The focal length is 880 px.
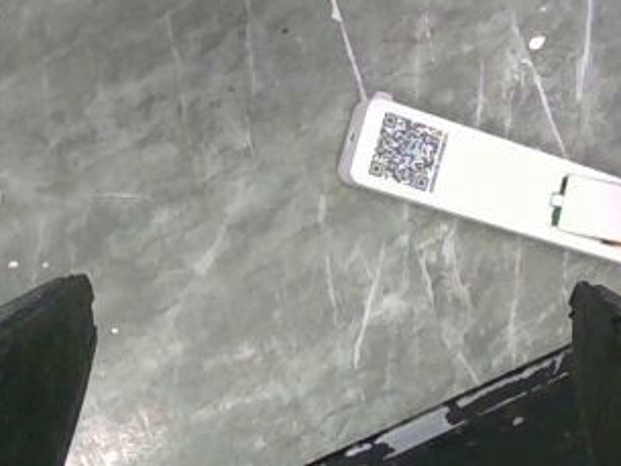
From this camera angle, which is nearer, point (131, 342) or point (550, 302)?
point (131, 342)

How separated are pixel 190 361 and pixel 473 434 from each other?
128mm

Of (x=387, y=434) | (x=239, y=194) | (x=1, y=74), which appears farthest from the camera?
(x=387, y=434)

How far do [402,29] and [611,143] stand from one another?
0.113 meters

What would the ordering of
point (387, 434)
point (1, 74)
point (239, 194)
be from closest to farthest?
point (1, 74) → point (239, 194) → point (387, 434)

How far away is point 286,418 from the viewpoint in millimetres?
362

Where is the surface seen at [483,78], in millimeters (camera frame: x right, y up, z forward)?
(75, 67, 374)

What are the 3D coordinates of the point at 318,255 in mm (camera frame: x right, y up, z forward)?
(4, -9, 360)

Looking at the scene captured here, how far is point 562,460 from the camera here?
39.6 cm

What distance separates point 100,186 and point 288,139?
75 millimetres

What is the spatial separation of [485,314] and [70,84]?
0.642ft

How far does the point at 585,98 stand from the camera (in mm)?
387

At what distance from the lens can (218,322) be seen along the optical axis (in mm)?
352

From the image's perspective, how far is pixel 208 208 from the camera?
347 mm

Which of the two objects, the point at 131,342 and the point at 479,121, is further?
the point at 479,121

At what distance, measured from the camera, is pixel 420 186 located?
1.138ft

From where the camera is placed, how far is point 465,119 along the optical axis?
0.373 m

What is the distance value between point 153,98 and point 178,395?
0.116m

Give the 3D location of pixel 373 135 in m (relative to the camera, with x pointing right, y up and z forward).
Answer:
(0.025, 0.038, 0.342)

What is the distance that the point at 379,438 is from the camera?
0.373 m

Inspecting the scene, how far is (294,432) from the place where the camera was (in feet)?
1.192

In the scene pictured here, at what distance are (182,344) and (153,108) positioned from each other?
0.092m

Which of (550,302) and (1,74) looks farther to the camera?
(550,302)
